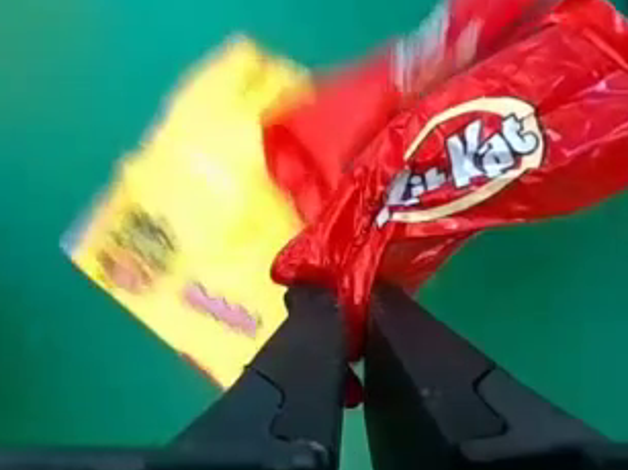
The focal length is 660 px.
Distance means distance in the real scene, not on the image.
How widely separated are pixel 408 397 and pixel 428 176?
0.130ft

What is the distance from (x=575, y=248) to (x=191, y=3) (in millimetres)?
138

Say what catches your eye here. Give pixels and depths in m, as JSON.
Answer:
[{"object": "red candy", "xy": [485, 166], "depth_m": 0.098}]

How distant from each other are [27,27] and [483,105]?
0.611 feet

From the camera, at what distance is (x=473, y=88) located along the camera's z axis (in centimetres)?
10.3

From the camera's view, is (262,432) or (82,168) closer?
(262,432)

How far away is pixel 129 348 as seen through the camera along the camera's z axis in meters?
0.17

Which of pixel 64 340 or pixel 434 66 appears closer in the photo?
pixel 434 66

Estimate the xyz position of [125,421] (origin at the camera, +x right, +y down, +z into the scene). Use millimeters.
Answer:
(-47, 46, 163)

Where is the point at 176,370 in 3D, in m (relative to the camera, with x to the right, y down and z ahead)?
(-0.034, 0.034, 0.164)

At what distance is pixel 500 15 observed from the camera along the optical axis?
11.8cm

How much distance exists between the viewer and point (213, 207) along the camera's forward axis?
16.9 centimetres

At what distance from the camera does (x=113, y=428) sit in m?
0.16

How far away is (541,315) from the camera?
149 millimetres

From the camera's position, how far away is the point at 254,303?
15.8 cm

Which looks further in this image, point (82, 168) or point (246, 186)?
point (82, 168)

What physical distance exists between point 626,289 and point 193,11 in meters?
0.15

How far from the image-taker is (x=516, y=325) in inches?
5.89
